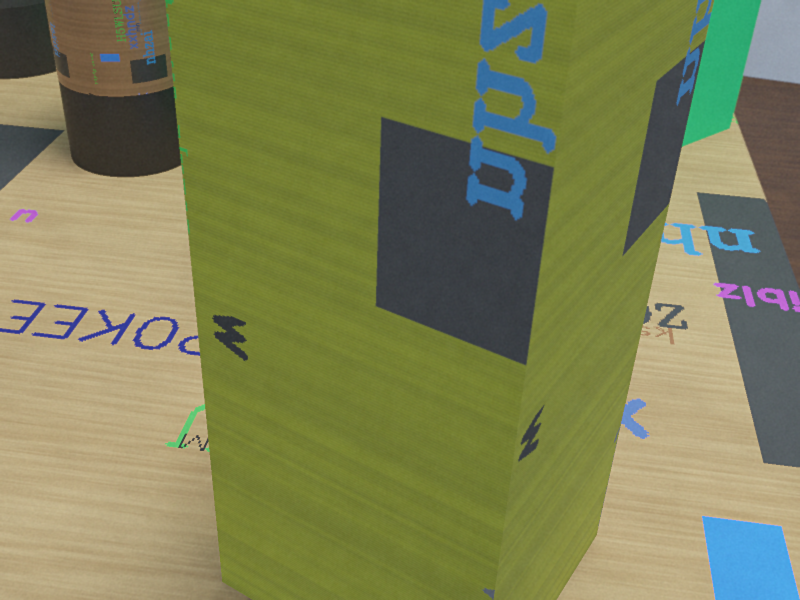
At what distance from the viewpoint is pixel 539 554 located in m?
0.220

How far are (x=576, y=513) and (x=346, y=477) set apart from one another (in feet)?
0.221

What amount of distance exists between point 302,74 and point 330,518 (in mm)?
102

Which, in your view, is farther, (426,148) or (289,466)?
(289,466)

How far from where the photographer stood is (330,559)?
0.223 m

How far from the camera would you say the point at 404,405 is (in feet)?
0.605

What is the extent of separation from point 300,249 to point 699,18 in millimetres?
88

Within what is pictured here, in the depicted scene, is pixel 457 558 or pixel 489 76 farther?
pixel 457 558

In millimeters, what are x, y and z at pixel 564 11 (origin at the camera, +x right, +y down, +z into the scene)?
(22, -39, 130)

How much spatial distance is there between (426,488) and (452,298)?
0.154 feet

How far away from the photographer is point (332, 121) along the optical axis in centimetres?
16.2

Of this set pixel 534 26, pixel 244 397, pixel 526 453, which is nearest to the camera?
pixel 534 26

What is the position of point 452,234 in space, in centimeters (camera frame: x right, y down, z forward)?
(0.9, -1.1, 15.9)

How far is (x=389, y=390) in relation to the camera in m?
0.185

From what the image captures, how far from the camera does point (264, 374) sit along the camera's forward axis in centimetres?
20.4

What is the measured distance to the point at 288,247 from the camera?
182mm

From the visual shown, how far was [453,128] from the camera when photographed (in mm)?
149

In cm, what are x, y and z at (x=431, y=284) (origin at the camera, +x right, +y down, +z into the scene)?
(0.5, -0.3, 16.6)

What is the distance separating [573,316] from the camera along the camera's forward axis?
178 millimetres

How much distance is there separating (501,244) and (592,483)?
11.1 centimetres

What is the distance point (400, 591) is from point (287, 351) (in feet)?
0.202

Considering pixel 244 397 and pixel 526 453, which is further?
pixel 244 397

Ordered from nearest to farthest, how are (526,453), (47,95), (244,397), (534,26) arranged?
(534,26)
(526,453)
(244,397)
(47,95)
